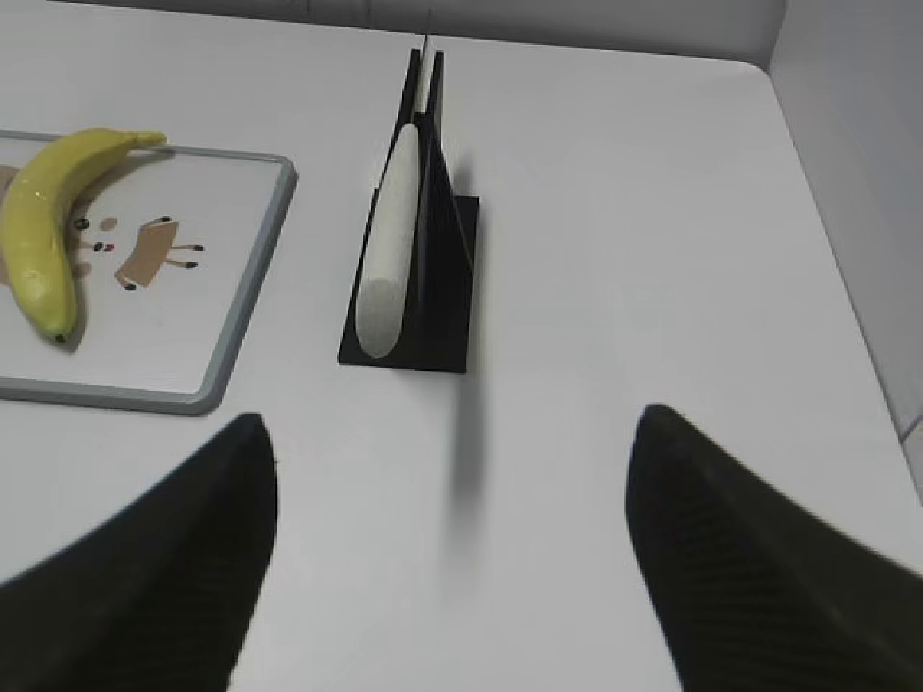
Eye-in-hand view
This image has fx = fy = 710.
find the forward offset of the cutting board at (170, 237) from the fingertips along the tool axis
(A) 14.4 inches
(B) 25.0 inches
A
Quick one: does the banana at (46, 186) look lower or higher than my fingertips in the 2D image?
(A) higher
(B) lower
A
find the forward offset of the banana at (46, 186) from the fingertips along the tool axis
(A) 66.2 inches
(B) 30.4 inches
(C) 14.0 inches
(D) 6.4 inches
C
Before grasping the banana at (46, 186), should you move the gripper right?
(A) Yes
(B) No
B
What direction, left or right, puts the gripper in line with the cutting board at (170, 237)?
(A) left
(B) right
A
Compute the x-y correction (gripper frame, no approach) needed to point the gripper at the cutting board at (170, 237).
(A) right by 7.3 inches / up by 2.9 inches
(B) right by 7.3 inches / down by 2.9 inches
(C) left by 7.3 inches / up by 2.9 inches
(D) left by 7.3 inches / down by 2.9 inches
D
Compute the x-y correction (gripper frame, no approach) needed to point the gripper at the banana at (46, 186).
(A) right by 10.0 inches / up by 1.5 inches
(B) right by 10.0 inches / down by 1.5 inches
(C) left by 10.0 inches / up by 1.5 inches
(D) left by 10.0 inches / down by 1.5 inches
D
